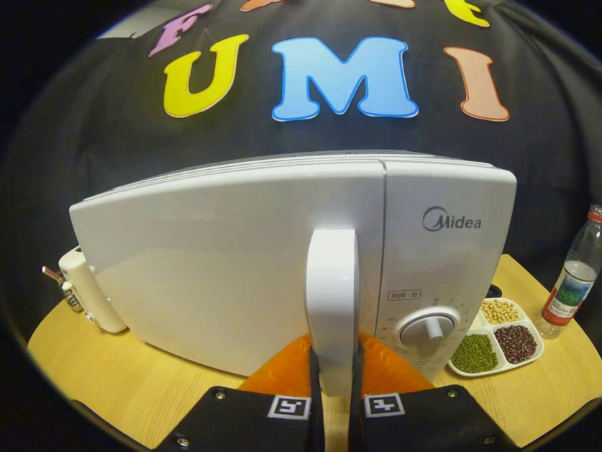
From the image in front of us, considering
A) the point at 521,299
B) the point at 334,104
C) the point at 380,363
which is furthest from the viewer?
the point at 334,104

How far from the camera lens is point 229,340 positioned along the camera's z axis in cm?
15.8

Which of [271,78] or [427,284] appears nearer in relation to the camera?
[427,284]

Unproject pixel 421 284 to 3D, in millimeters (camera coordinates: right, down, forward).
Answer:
(58, 33, 101)

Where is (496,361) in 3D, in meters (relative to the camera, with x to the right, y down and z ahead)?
(0.202, 0.165, 0.142)

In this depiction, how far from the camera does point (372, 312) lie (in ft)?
0.372

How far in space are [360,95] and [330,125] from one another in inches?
4.50

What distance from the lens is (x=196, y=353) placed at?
190mm

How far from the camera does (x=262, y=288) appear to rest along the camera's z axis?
123 mm

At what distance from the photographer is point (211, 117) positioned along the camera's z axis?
547 millimetres

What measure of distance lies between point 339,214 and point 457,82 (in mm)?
615

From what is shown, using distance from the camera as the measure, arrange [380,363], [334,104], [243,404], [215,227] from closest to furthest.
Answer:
[243,404]
[380,363]
[215,227]
[334,104]

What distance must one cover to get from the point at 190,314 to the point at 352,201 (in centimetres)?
15.1

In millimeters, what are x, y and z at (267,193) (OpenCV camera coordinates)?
(-14, -16, 99)

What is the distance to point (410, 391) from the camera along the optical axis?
65 mm

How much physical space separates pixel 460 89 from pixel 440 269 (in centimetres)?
60.0

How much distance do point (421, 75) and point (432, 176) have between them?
0.566 metres

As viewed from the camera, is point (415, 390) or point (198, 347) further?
point (198, 347)

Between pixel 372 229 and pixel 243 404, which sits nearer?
pixel 243 404

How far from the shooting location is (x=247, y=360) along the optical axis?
16.8 centimetres

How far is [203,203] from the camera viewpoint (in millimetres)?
109

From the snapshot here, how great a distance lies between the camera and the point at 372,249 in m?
0.099

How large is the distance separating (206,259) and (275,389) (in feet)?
0.277
